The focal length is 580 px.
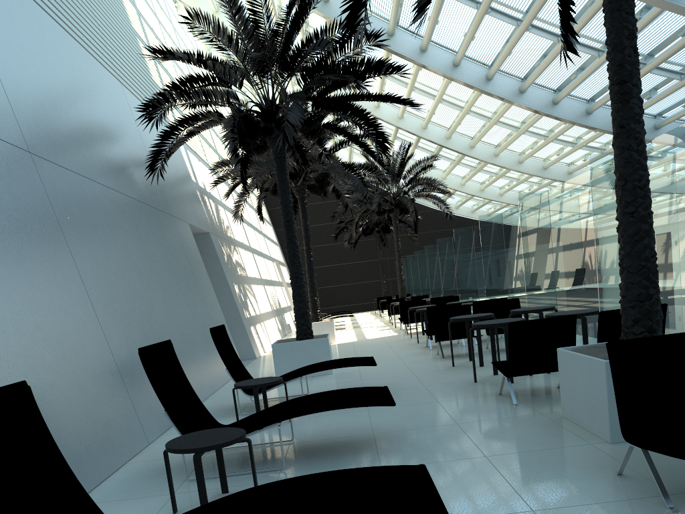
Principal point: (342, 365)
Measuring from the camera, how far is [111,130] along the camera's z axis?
9120 millimetres

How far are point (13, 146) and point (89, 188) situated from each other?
1618 millimetres

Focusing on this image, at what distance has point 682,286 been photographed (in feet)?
20.5

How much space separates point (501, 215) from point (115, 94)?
7.90 meters

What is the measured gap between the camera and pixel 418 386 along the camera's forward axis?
7.95 m

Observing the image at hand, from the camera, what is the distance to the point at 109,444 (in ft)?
18.1

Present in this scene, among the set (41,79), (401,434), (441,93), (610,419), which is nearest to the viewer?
(610,419)

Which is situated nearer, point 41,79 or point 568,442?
point 568,442

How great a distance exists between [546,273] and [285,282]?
21.2 m

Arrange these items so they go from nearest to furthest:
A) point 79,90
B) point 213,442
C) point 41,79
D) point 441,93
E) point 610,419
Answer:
1. point 213,442
2. point 610,419
3. point 41,79
4. point 79,90
5. point 441,93

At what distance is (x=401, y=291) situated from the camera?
930 inches

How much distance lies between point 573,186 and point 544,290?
73.5 inches

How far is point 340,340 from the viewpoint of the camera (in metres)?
17.0

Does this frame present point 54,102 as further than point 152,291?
No

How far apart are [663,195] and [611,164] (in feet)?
2.75

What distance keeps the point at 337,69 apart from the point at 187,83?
2556 mm

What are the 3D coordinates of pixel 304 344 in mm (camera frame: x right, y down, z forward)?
(-666, -368, 10096)

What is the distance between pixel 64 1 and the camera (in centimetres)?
904

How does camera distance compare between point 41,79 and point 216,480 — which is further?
point 41,79

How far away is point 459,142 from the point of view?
21727mm

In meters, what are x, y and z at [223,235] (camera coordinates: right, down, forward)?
(-3.27, -3.55, 15.96)

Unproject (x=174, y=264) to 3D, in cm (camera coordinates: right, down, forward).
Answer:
(-289, -174, 1004)

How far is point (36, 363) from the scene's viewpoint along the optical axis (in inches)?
188
